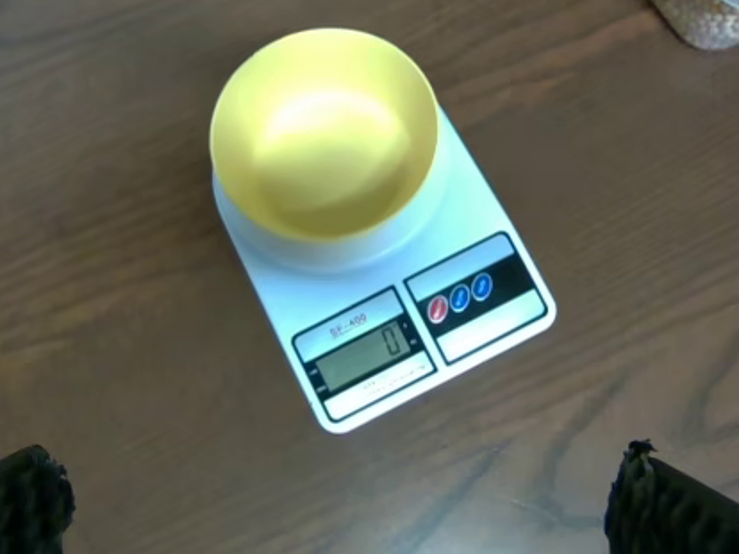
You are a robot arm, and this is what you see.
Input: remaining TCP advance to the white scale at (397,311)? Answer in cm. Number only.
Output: 22.3
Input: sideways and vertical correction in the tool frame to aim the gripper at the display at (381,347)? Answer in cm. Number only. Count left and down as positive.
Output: [-2.1, 10.6]
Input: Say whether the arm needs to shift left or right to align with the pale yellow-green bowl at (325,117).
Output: left
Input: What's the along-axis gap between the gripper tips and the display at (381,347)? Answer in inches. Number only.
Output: 8.3
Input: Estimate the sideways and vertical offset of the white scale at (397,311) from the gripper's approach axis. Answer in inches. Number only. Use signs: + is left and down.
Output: [-1.2, 3.5]
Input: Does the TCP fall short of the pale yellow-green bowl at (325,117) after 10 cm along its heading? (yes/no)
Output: Yes.
